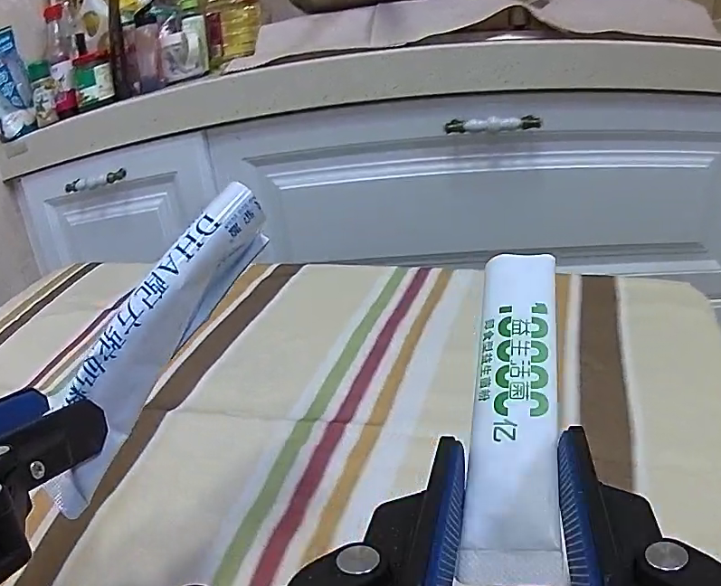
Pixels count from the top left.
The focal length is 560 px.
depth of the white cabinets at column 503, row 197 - 0.692 meters.
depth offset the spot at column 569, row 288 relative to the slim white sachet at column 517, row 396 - 0.286 meters.
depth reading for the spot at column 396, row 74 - 0.634 meters.
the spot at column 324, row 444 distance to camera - 0.303 meters.
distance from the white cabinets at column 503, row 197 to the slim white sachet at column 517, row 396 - 0.603 meters.
